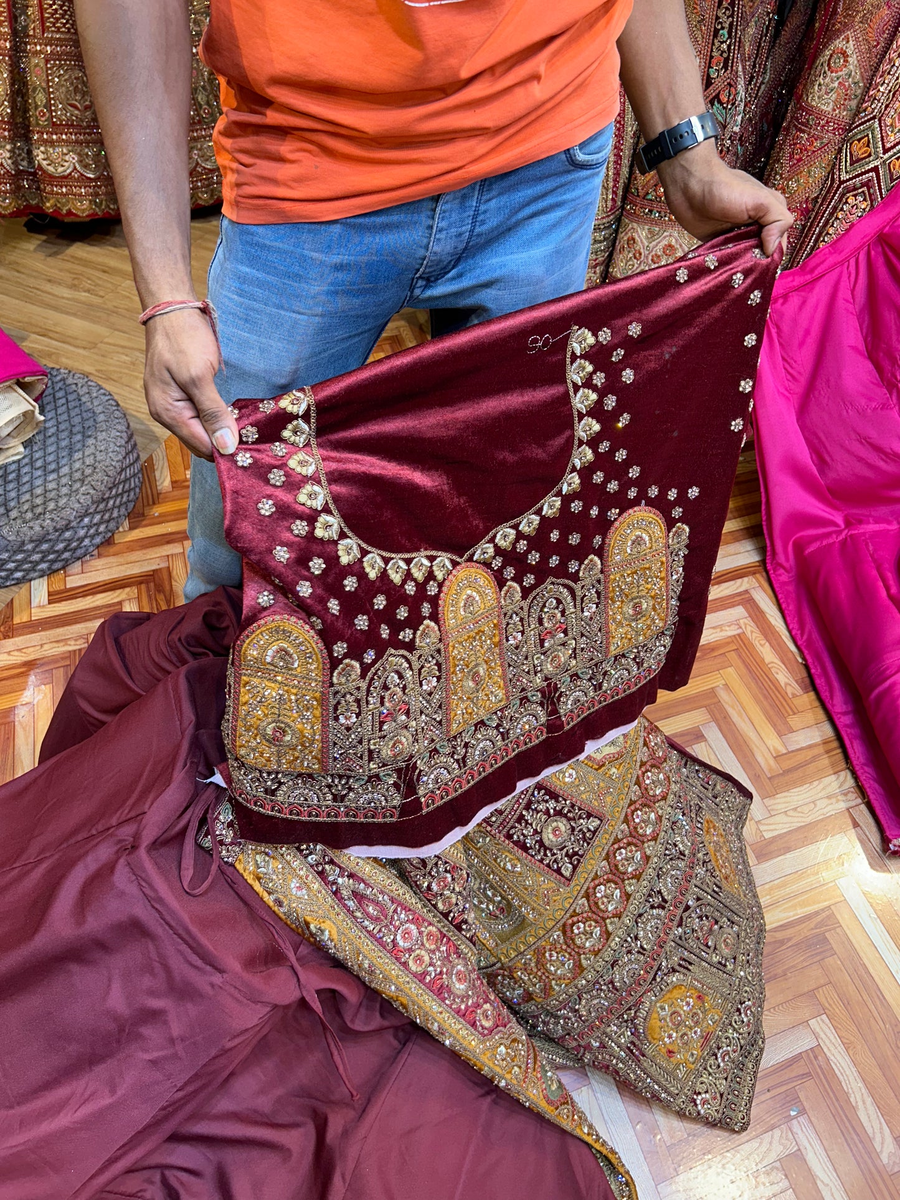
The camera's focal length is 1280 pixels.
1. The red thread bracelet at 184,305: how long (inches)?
2.2 in
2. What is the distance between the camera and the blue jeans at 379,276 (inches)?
43.2 in
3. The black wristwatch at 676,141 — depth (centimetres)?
120.5 cm
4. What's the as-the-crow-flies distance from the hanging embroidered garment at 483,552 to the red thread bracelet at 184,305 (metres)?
0.308 m
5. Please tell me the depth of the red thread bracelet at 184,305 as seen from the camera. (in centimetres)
96.6 cm
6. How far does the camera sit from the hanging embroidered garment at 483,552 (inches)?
41.9 in
